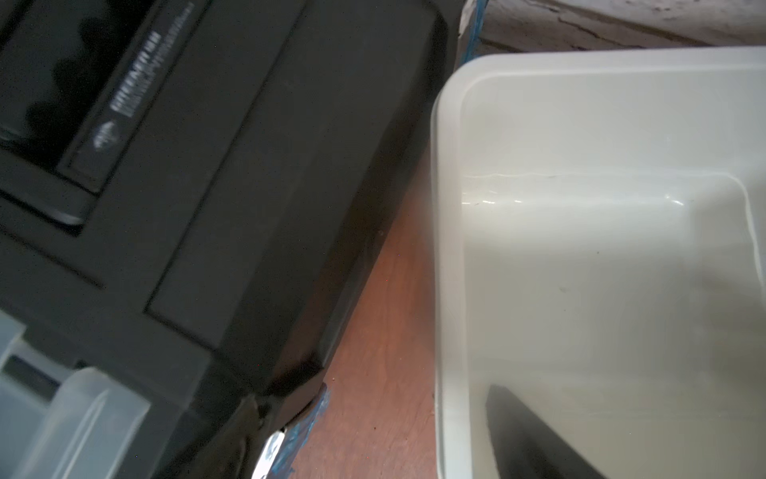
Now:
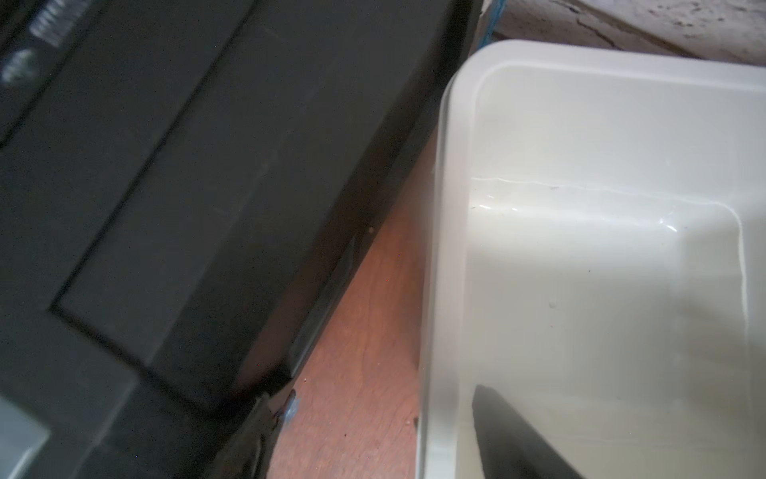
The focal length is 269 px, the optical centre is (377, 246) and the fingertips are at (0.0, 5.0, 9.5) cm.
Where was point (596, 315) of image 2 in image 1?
[608, 295]
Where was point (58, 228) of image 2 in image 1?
[145, 251]
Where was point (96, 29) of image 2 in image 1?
[159, 99]
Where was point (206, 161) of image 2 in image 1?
[247, 188]
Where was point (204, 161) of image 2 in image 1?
[245, 189]
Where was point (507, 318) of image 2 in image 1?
[518, 307]
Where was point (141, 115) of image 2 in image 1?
[197, 159]
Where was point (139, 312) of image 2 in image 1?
[207, 309]
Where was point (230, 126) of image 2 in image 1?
[262, 159]
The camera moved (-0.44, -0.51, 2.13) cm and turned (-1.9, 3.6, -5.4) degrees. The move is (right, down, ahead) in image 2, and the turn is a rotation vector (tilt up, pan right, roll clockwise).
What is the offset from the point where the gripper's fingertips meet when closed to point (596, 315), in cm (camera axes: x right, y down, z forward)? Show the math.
Match in image 1: (608, 295)
Lens distortion: small
Without the rotation = (608, 295) rotated by (1.9, -3.6, 5.4) degrees = (574, 303)
Parallax in x = 574 - 596 = -22 px
Pixels from centre = 574 - 377 = 197 px
Depth = (focal length * move right - pixels from centre * move ahead) / parallax = (269 * (-0.44) - 197 * 2.13) / (-22) = (-118.36 - 419.61) / (-22) = -537.97 / (-22) = 24.5 cm
Right of the camera: about 20.1 cm
Down from the camera: about 5.8 cm
Offset = (right, down, depth) - fingertips = (20.1, 5.8, 24.5) - (0.0, 5.0, 9.5) = (20.1, 0.8, 15.0) cm
If I closed now, would that point be between the fingertips? no
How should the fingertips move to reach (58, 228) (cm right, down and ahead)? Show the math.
Match in image 1: (145, 251)
Lens distortion: small
Without the rotation = (145, 251) rotated by (1.9, -3.6, 5.4) degrees = (115, 218)
Parallax in x = 115 - 58 = 57 px
Pixels from centre = 115 - 377 = -262 px
Depth = (focal length * move right - pixels from centre * move ahead) / parallax = (269 * (-0.44) - (-262) * 2.13) / 57 = (-118.36 - (-558.06)) / 57 = 439.7 / 57 = 7.7 cm
Right of the camera = (x - centre x) * depth / focal length = (58 - 377) * 7.7 / 269 = -9.1 cm
Down from the camera = (y - centre y) * depth / focal length = (228 - 246) * 7.7 / 269 = -0.5 cm
Offset = (right, down, depth) - fingertips = (-9.1, -0.5, 7.7) - (0.0, 5.0, 9.5) = (-9.1, -5.5, -1.8) cm
If I closed now, would that point be between the fingertips? no
